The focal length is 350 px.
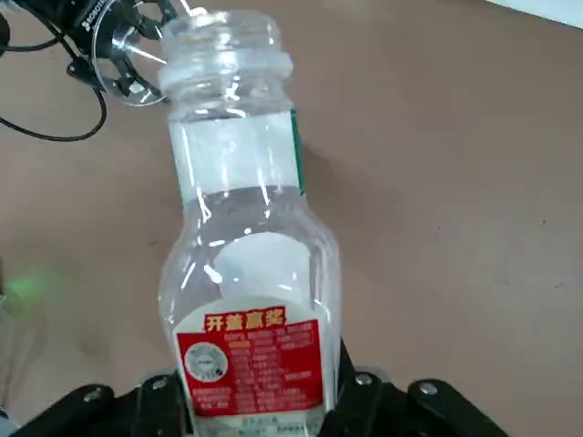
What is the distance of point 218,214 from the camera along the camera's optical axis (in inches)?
4.18

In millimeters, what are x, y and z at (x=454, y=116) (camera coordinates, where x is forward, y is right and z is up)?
(599, 276, 178)

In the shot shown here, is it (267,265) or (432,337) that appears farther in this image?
(432,337)

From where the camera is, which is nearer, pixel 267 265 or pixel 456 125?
pixel 267 265

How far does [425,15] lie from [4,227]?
102.4cm

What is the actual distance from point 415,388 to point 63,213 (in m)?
0.889

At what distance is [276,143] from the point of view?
106mm

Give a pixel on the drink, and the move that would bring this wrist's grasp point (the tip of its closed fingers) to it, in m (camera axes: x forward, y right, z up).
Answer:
(243, 264), offset (-0.054, -0.006, 0.042)

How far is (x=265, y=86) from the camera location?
104mm

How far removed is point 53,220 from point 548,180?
38.75 inches

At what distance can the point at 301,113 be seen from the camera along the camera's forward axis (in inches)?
26.40

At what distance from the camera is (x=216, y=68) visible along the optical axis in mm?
101

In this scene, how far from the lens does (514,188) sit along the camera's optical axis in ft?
1.852

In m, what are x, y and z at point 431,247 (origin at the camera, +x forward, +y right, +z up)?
(0.588, 0.232, -0.045)

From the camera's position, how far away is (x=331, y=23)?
2.208ft

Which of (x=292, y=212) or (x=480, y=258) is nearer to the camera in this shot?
(x=292, y=212)

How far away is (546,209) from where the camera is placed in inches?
21.64

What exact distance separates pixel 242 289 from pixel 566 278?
24.25 inches
